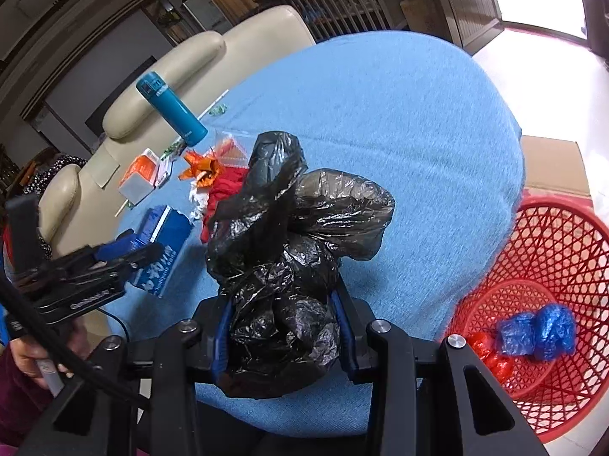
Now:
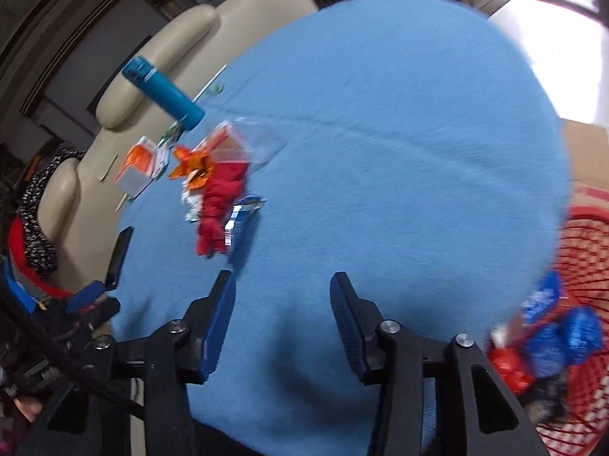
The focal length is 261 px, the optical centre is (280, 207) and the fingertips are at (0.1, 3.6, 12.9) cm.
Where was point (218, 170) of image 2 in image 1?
[224, 172]
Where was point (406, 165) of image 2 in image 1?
[381, 167]
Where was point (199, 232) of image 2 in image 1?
[204, 224]
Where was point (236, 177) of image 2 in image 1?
[239, 179]
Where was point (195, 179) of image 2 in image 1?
[203, 179]
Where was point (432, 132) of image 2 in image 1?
[403, 142]
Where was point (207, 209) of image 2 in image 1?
[213, 203]
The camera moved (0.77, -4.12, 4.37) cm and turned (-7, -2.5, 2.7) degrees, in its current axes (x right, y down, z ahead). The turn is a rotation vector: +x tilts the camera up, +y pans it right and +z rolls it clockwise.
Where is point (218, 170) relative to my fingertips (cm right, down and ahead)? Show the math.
Same point in image 1: (224, 172)
Lens distortion: small
Corrected for the turn = (224, 172) rotated by (7, 2.5, -2.7) degrees = (232, 142)
Disparity in y = 142 - 170 = -28 px
Pixels from centre = 142 - 207 = -65 px
Depth = (focal length · move down - pixels from centre · move ahead) / disparity = (261 · (-4.12) - (-65) · 4.37) / (-28) = (-1075.32 - (-284.05)) / (-28) = -791.27 / (-28) = 28.3 cm
Right of the camera ≈ -6.9 cm
Down from the camera ≈ -4.2 cm
From the fingertips = (right, down, depth) - fingertips = (-6.9, -4.2, 28.3) - (0.1, 3.6, 12.9) = (-7.0, -7.8, 15.4) cm
Between the fingers? no
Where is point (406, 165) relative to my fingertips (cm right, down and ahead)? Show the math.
Same point in image 1: (381, 167)
Lens distortion: large, but it mostly cancels out here
Corrected for the turn = (381, 167) rotated by (7, 2.5, -2.7) degrees = (395, 127)
Disparity in y = 127 - 165 = -38 px
Pixels from centre = 127 - 207 = -80 px
Depth = (focal length · move down - pixels from centre · move ahead) / disparity = (261 · (-4.12) - (-80) · 4.37) / (-38) = (-1075.32 - (-349.6)) / (-38) = -725.72 / (-38) = 19.1 cm
Right of the camera ≈ 10.2 cm
Down from the camera ≈ -3.4 cm
From the fingertips = (right, down, depth) - fingertips = (10.2, -3.4, 19.1) - (0.1, 3.6, 12.9) = (10.1, -7.0, 6.2) cm
Between the fingers? no
